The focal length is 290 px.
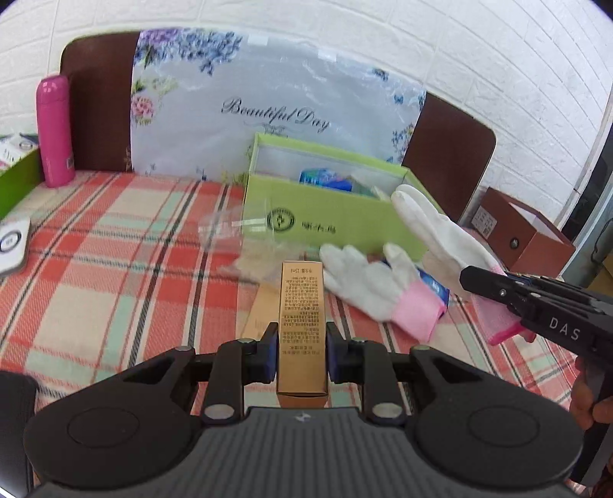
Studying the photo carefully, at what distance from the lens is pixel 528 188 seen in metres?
0.581

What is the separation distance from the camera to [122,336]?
0.215 meters

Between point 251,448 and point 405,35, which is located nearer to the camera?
point 251,448

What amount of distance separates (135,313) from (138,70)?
14.36 inches

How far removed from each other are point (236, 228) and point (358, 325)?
18.3cm

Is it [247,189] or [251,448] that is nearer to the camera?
[251,448]

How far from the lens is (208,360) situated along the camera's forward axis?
9.3 cm

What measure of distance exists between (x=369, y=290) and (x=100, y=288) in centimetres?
29.6

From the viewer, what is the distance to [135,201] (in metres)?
0.361

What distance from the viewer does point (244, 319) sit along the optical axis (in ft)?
0.887

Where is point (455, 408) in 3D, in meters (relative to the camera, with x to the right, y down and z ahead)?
(0.038, 0.037, 0.055)

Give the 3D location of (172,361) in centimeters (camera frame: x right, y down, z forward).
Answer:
(-4.4, 3.5, 8.5)

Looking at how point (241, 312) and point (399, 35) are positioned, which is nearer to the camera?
point (241, 312)

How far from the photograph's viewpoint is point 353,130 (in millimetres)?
439

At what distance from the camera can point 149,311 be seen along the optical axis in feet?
0.802

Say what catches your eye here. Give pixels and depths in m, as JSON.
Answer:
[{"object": "gold carton", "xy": [302, 306], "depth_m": 0.142}, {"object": "tabletop", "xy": [114, 268], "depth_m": 0.266}]

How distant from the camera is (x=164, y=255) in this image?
11.87 inches

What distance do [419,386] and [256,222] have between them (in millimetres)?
295
